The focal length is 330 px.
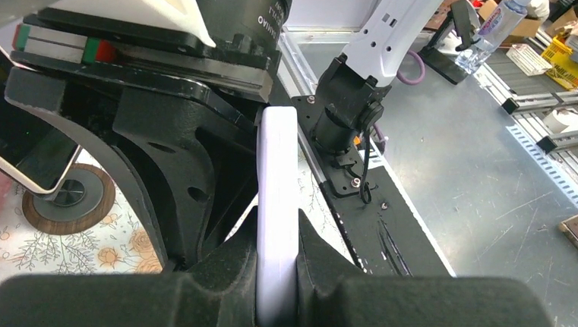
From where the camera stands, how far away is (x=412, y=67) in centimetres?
73.6

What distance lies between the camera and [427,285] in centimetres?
3.4

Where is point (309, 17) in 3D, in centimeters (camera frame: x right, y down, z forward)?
(4.4, -31.7, 71.8)

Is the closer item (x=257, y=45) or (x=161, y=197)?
(x=257, y=45)

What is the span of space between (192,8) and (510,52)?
354.7cm

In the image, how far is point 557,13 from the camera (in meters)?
3.129

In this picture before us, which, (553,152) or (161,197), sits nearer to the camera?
(161,197)

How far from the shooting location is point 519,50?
2851 mm

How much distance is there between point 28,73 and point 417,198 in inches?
19.94

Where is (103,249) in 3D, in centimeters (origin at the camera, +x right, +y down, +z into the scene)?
(-20.6, 9.5, 35.5)

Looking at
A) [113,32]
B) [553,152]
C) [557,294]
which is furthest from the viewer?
[553,152]

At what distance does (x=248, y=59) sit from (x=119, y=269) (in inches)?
13.50

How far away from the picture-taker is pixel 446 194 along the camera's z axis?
0.529 m

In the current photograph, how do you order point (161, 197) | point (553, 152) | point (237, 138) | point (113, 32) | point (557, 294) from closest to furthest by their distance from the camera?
point (113, 32), point (237, 138), point (161, 197), point (557, 294), point (553, 152)

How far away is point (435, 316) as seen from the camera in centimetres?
3.2

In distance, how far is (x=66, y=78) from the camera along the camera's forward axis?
0.297ft

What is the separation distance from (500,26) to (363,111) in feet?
1.619

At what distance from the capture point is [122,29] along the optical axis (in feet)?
0.280

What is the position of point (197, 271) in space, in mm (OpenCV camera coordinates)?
(-22, 26, 78)

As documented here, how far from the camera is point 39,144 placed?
297 mm

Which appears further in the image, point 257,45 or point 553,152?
point 553,152

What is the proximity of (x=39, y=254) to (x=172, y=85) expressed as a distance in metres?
0.365

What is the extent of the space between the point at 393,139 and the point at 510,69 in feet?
9.164
